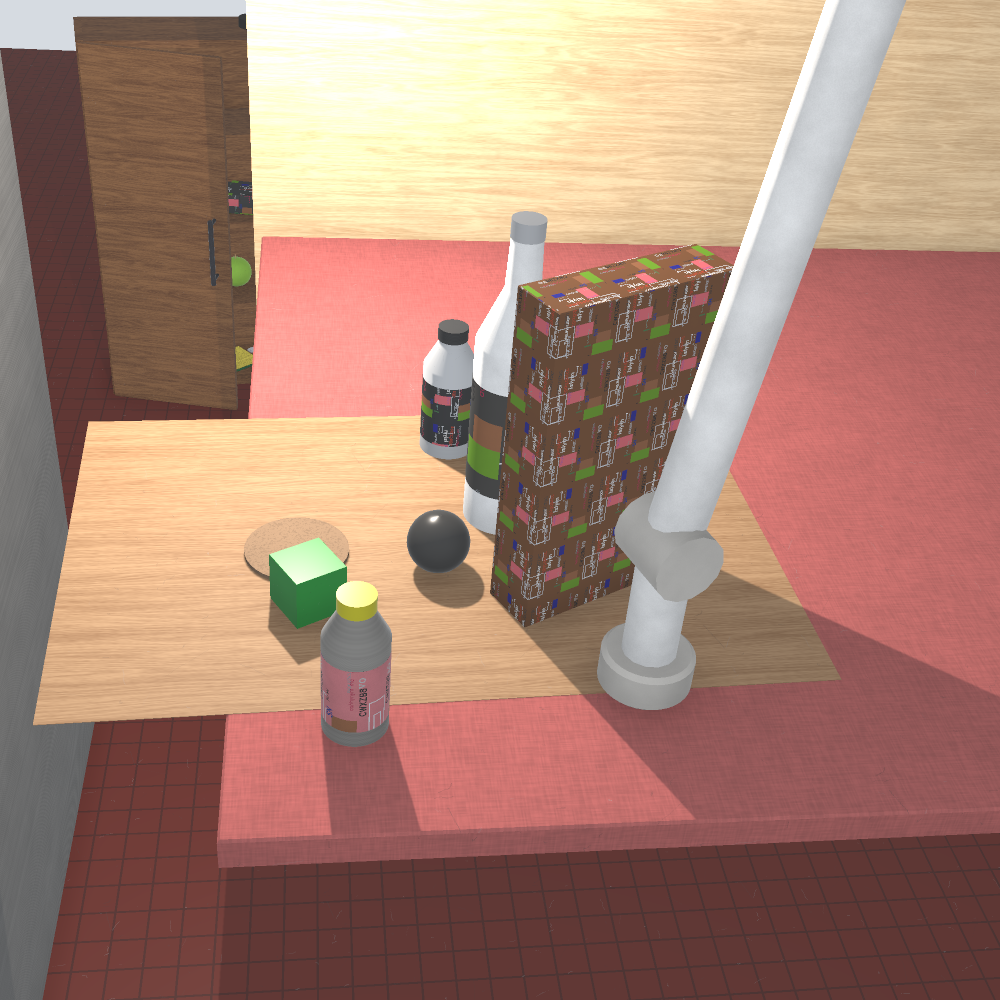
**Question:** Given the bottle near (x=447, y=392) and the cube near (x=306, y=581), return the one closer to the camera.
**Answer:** the cube

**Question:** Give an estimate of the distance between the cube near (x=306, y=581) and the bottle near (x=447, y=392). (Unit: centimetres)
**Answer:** 29.1 centimetres

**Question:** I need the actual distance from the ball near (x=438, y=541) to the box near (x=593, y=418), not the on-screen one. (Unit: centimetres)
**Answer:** 19.4 centimetres

